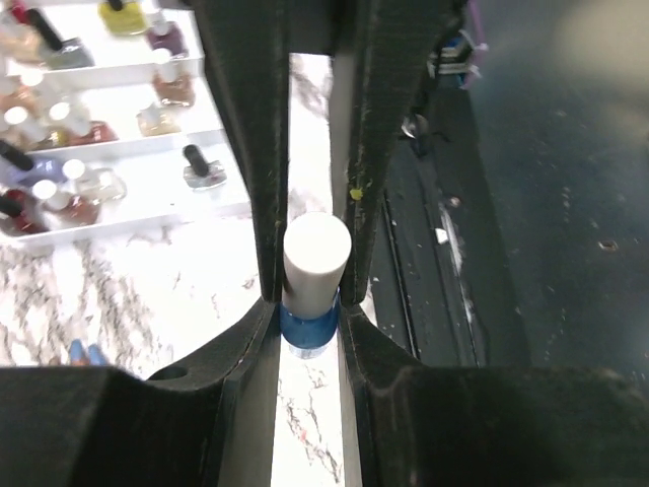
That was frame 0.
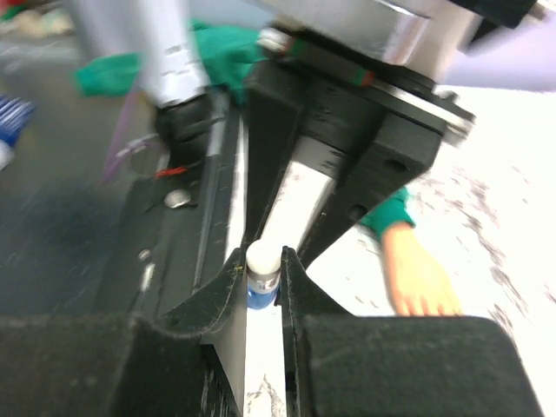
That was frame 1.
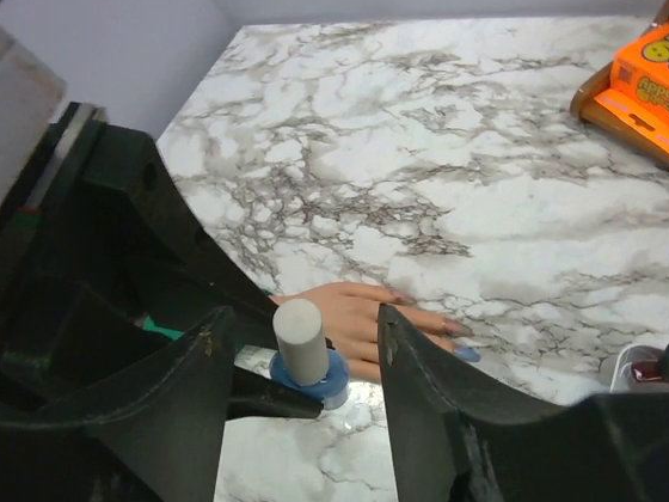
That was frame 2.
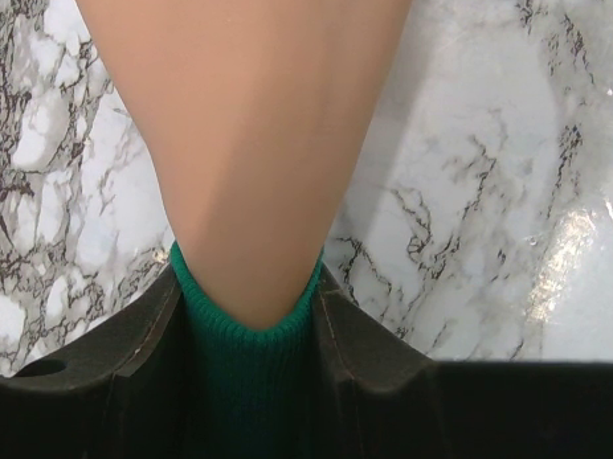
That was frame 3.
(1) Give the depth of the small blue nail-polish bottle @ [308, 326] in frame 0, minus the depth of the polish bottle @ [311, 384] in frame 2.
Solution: -52 millimeters
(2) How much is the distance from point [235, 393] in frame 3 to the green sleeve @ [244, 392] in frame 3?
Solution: about 2 millimeters
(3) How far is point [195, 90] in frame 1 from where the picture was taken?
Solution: about 451 millimeters
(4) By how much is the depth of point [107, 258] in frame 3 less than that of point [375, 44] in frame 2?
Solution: 438 millimeters
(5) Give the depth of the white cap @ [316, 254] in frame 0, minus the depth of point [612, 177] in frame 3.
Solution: -87 millimeters
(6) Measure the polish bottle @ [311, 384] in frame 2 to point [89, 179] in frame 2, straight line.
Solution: about 104 millimeters
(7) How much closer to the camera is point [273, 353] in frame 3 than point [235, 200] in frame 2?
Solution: 494 millimeters
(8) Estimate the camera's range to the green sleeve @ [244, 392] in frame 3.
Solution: about 112 millimeters
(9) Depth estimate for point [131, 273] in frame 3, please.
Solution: about 217 millimeters
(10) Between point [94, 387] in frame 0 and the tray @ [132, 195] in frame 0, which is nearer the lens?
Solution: point [94, 387] in frame 0
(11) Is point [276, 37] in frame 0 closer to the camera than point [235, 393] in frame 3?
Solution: yes
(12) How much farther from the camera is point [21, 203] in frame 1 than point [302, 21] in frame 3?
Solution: 406 millimeters
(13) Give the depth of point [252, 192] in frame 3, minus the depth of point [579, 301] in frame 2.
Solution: -270 millimeters
